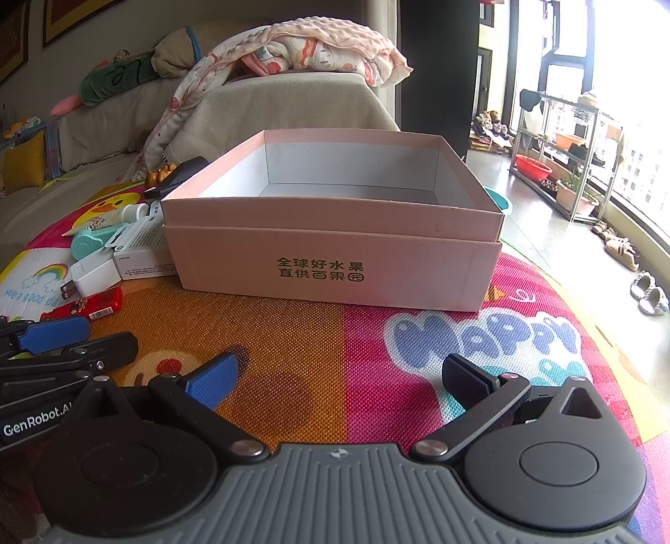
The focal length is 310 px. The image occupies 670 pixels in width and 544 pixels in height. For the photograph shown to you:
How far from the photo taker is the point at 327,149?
0.31 metres

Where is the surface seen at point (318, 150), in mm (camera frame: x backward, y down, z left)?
(-312, -142, 22)

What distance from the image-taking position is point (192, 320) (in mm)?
176

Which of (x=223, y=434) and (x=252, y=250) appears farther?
(x=252, y=250)

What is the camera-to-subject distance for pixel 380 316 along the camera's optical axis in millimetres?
180

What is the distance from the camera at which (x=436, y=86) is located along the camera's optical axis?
73.9 centimetres

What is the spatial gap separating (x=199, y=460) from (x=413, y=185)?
12.83 inches

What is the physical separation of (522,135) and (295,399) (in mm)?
2788

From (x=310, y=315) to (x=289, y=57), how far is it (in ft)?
1.37

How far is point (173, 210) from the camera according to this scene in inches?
6.30

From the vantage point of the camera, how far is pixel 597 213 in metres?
1.49

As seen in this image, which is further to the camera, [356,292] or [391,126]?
[391,126]

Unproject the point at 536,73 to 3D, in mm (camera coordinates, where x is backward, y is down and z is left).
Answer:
(-1998, -1978, -1866)

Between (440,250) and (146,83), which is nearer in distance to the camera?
(440,250)

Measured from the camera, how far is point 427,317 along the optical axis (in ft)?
0.58

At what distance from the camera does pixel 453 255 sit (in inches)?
6.18

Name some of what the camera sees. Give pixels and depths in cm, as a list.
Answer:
- red lighter [86,307]: 16.6 cm
- white plug charger [92,271]: 18.2 cm
- metal shelf [560,163]: 176.7 cm

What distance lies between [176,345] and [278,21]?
1176mm
